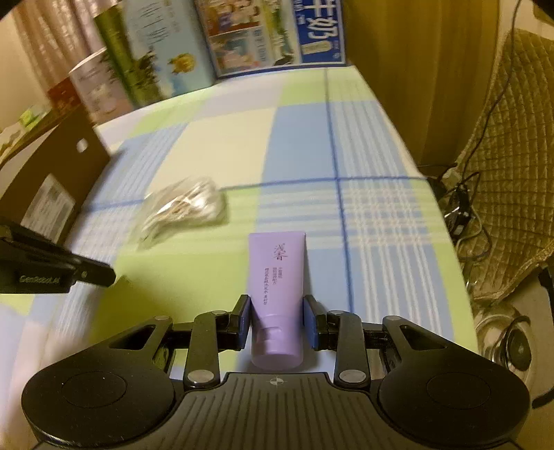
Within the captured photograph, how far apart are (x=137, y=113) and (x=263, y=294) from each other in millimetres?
558

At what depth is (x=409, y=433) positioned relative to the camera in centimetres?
3.5

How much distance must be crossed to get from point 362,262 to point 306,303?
0.079 metres

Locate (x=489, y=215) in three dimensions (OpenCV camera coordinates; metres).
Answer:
(0.567, -0.059, 0.518)

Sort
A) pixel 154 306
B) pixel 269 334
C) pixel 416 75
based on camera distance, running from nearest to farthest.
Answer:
pixel 269 334 → pixel 154 306 → pixel 416 75

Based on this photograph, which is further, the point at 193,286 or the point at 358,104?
the point at 358,104

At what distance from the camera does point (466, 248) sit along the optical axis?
503 mm

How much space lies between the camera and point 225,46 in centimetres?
42.2

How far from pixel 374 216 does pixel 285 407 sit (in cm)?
18.9

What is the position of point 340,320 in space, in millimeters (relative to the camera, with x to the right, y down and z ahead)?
(24, 31, 92)

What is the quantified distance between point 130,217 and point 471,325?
34.6 centimetres

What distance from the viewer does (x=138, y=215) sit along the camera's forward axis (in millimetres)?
264

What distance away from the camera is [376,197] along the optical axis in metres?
0.221

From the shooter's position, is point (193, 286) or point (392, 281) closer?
point (392, 281)

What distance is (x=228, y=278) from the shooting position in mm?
198

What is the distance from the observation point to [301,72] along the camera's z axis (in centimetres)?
43.5

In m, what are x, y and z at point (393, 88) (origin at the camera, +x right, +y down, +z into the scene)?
(0.304, -0.394, 0.550)

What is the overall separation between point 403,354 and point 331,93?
397 mm

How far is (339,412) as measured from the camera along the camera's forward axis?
0.145 ft

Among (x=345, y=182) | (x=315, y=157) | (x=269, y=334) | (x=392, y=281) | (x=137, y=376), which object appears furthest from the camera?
(x=315, y=157)

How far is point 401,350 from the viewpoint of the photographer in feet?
0.211

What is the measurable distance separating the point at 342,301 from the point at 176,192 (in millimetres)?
192

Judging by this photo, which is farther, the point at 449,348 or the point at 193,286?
the point at 193,286
